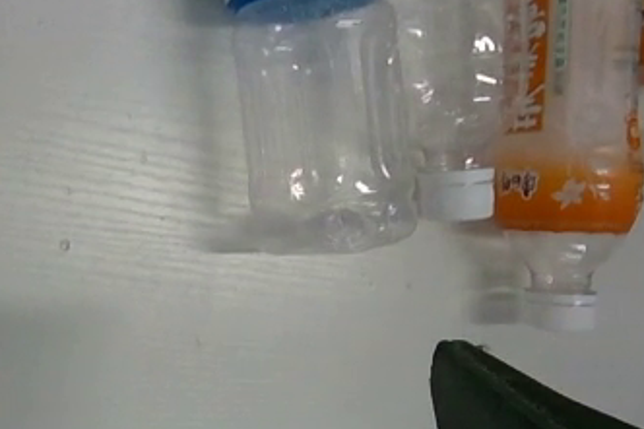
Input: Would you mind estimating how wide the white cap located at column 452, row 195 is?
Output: 0.020 m.
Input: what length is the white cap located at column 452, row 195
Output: 0.029 m.
